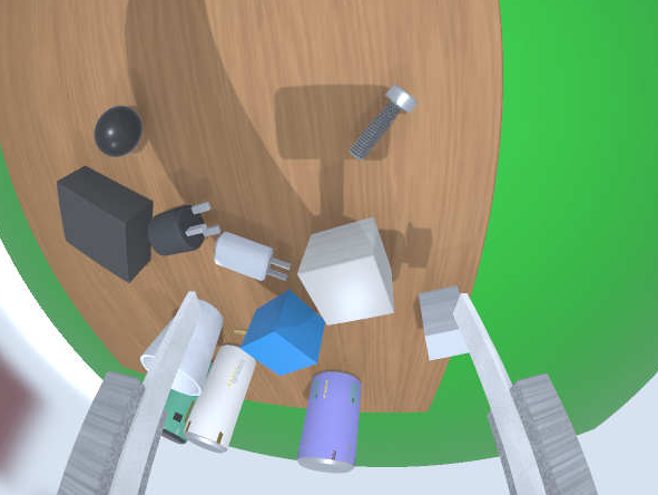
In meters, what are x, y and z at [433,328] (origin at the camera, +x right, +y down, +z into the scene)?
(0.083, 0.064, 0.202)

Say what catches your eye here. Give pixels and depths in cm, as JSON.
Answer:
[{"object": "plug", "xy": [179, 230], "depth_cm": 19.3}, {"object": "cup", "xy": [194, 353], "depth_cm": 23.2}, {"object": "bolt", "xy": [383, 120], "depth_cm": 15.3}, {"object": "block", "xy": [347, 273], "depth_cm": 17.2}, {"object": "charger", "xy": [247, 256], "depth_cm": 21.6}, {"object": "ball", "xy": [118, 130], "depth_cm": 15.1}]

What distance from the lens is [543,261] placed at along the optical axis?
1.063 metres

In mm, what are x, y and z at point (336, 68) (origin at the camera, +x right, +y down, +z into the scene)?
(5, -113, 150)

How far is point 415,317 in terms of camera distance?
10.12 inches

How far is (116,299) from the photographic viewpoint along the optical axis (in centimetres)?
32.6

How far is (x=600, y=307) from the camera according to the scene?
1153 mm

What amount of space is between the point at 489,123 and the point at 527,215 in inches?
43.03

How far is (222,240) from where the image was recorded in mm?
215

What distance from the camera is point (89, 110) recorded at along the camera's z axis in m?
0.174

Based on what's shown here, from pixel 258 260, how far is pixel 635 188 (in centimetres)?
169.5

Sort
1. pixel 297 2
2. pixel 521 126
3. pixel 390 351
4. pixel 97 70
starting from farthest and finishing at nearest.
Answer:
pixel 521 126, pixel 390 351, pixel 97 70, pixel 297 2

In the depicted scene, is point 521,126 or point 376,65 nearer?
point 376,65

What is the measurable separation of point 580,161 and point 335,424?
1291mm

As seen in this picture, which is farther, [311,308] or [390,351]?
[390,351]

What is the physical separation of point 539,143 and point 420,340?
1009mm

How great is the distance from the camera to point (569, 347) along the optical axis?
138.0 centimetres

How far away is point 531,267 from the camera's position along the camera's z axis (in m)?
1.091
